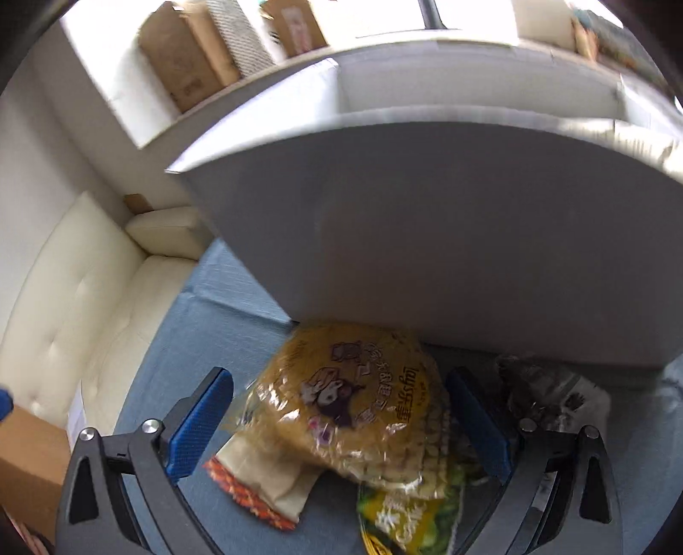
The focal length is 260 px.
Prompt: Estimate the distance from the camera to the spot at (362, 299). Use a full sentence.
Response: The image puts the spot at (362, 299) at a depth of 4.4 in.

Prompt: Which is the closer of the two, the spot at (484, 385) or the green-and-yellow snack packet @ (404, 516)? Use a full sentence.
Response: Depth-wise, of the spot at (484, 385) and the green-and-yellow snack packet @ (404, 516), the nearer is the green-and-yellow snack packet @ (404, 516).

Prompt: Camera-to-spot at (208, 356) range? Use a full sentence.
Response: The estimated depth of the spot at (208, 356) from the camera is 7.1 in.

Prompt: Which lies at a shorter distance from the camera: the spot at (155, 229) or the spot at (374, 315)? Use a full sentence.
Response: Of the spot at (155, 229) and the spot at (374, 315), the one in front from the camera's view is the spot at (374, 315).

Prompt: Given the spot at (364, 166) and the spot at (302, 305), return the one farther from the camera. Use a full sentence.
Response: Ranking the spot at (364, 166) and the spot at (302, 305) by depth, the farther comes out as the spot at (302, 305).

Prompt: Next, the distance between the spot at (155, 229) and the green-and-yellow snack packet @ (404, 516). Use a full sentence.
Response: The vector from the spot at (155, 229) to the green-and-yellow snack packet @ (404, 516) has a length of 37.5 in.

